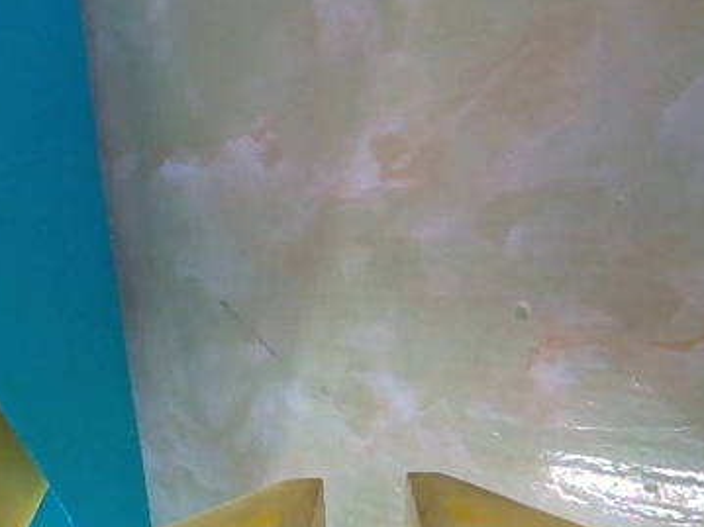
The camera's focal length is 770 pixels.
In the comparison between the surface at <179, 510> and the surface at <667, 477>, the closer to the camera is the surface at <667, 477>.
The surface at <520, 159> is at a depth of 4.2 inches.
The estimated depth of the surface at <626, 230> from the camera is 3.9 inches.
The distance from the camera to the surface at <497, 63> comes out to 4.2 inches.
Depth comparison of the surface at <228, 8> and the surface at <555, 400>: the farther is the surface at <228, 8>.
